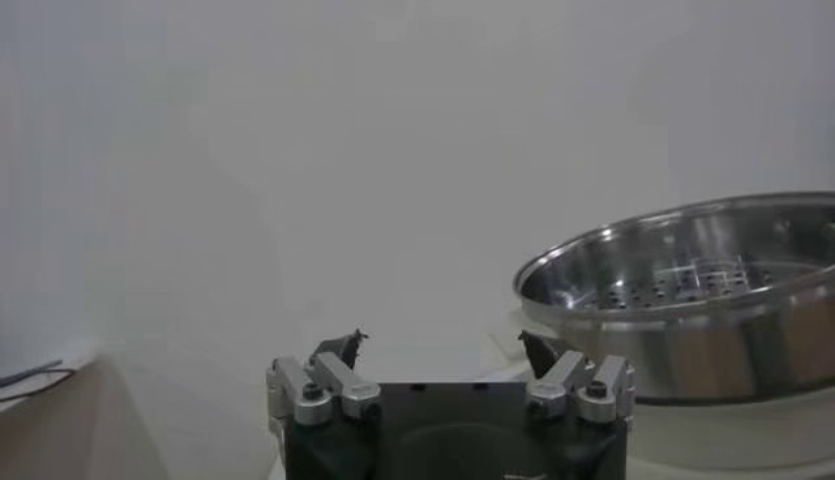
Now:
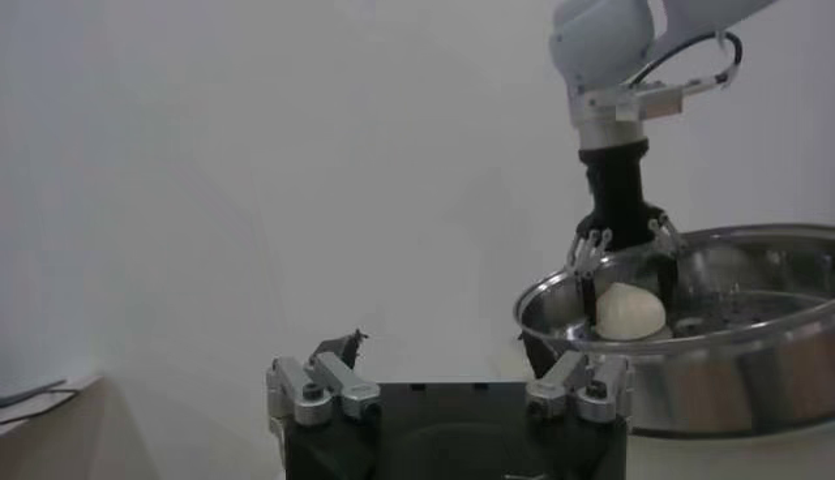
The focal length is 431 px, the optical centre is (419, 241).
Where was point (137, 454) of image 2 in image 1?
[138, 433]
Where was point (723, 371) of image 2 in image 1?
[726, 336]
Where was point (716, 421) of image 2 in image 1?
[718, 388]
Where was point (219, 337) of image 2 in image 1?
[216, 316]
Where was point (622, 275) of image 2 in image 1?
[623, 247]
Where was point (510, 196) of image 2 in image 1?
[509, 170]
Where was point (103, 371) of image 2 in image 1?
[101, 351]
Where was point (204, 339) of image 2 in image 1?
[200, 318]
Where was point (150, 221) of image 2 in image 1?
[143, 199]
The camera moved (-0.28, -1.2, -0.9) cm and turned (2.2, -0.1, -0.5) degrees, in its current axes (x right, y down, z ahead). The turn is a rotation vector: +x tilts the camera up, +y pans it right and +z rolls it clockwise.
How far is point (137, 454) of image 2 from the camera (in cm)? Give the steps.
Match in image 1: (138, 433)
Lens distortion: small
With the camera's turn undone = (138, 433) rotated by (-2.2, 0.1, 0.5) degrees = (132, 450)
Disparity in x = 132 - 137 = -5 px, too small to triangulate
Depth ≈ 71.9 cm
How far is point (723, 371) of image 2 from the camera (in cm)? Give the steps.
Match in image 1: (726, 336)
Lens distortion: small
With the camera's turn undone = (726, 336) rotated by (-2.2, 0.1, 0.5) degrees = (729, 356)
Disparity in y = 356 - 371 = -15 px
Pixels from centre = 356 - 241 = 115 px
Depth = (focal length × move down - pixels from centre × move ahead) / disparity = (431 × (-1.2) - 115 × (-0.9)) / (-15) = (-517.2 - (-103.5)) / (-15) = -413.7 / (-15) = 27.6 cm
